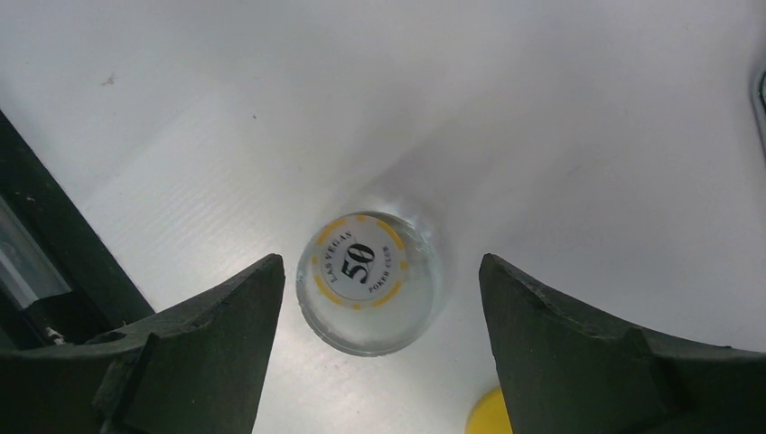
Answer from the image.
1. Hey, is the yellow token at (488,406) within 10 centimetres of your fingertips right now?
yes
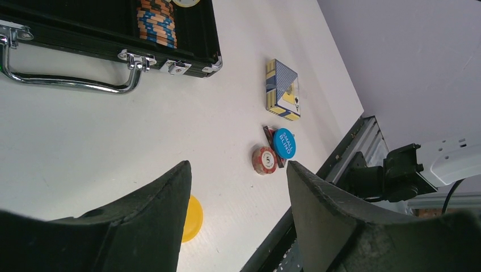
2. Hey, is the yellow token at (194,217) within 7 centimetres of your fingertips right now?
no
